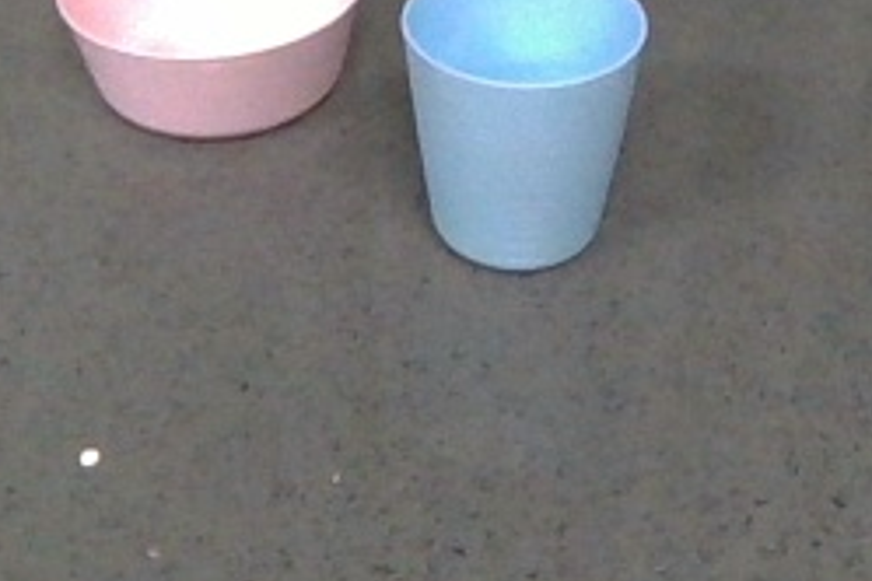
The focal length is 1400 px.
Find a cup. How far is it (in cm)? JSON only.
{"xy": [527, 50], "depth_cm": 47.0}
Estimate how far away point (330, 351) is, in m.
0.426
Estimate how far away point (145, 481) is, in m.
0.385
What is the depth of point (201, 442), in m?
0.397
